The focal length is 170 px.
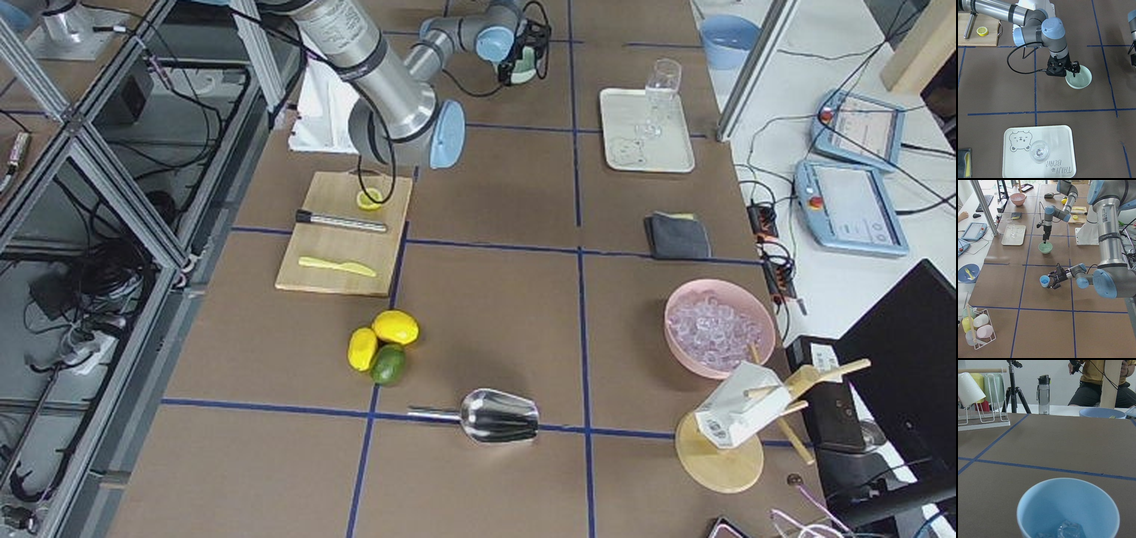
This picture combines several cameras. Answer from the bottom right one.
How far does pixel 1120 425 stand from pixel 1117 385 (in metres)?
0.684

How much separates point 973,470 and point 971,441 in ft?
0.507

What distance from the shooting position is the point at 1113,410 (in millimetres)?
819

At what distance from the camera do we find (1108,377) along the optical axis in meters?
1.133

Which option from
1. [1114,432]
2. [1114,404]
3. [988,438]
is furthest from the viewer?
[1114,404]

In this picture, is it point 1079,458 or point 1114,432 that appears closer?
point 1079,458

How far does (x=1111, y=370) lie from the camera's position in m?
1.113

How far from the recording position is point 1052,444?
17.57 inches

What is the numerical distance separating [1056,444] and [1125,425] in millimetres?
288

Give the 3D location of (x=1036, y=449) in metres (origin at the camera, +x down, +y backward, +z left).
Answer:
(0.001, -0.419, 0.025)

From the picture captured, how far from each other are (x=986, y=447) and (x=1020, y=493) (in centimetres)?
20.6

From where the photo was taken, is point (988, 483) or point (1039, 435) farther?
point (1039, 435)

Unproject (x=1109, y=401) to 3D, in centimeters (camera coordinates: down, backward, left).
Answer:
(-31.9, -118.4, -42.7)

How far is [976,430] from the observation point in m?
0.536

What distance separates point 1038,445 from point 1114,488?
21.6cm

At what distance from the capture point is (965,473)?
12.91 inches

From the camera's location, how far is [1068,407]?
4.192 feet

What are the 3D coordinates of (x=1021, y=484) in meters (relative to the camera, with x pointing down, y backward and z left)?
(0.061, -0.298, 0.045)

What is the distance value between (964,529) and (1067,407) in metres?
1.153

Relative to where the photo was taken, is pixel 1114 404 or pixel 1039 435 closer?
pixel 1039 435

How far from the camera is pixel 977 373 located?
21.30 inches

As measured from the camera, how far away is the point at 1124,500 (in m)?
0.263

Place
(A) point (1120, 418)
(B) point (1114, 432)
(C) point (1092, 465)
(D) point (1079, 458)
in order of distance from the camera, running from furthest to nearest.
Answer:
(A) point (1120, 418), (B) point (1114, 432), (D) point (1079, 458), (C) point (1092, 465)
